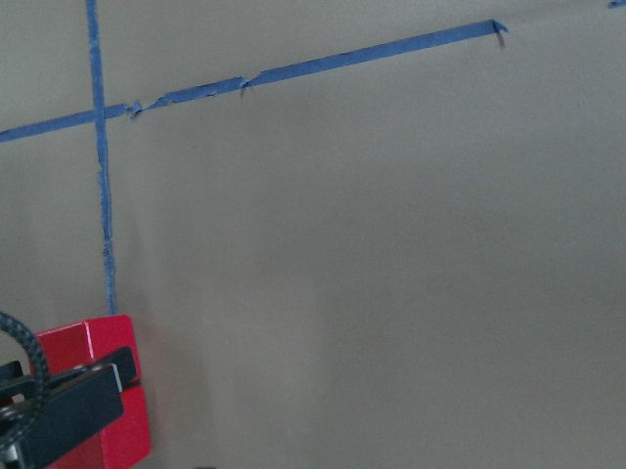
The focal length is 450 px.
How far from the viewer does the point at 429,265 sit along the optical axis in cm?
30.7

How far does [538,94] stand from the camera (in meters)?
0.301

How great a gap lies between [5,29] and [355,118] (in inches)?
13.01

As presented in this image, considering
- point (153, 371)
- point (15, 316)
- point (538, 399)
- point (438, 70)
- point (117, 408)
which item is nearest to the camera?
point (117, 408)

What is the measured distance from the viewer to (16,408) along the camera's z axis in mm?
209

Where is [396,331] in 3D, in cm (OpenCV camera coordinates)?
(5.6, 6.7, 30.8)

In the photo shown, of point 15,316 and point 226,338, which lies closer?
point 226,338

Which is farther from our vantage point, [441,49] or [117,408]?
[441,49]

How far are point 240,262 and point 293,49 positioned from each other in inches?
6.51

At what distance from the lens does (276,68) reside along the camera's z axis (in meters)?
0.343

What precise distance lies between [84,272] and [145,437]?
0.449ft

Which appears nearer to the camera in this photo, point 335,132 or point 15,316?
point 335,132

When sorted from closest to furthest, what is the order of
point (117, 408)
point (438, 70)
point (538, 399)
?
point (117, 408) < point (538, 399) < point (438, 70)

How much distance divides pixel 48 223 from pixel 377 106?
0.926 feet

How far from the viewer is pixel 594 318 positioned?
0.283m

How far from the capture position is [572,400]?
0.282 m

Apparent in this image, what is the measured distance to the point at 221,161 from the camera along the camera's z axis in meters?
0.346

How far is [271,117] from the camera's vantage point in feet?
1.116

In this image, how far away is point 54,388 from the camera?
232mm

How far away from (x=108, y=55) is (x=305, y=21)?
6.65 inches

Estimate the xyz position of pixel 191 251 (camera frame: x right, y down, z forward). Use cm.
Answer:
(-9.4, 1.4, 34.5)

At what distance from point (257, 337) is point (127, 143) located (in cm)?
18.8

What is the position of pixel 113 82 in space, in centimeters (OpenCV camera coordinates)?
(-16.5, -12.4, 37.2)
